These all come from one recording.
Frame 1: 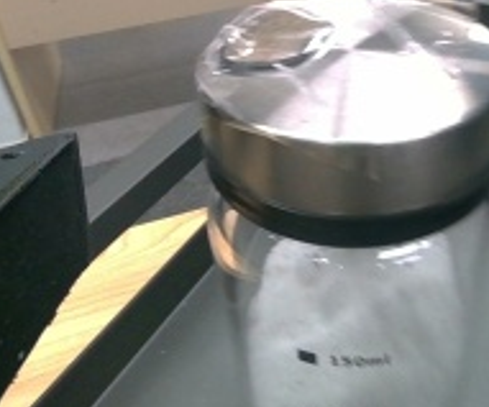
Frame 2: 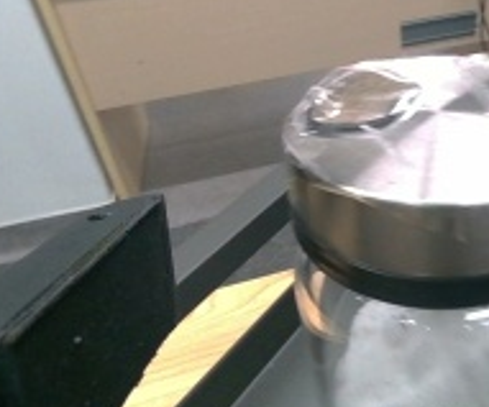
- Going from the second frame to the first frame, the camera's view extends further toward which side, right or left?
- right
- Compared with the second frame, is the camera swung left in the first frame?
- no
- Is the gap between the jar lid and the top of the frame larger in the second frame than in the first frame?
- yes
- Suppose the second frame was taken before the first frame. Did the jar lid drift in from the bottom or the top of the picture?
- the bottom
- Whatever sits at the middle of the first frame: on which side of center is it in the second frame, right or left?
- right
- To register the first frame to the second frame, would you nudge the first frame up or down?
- down
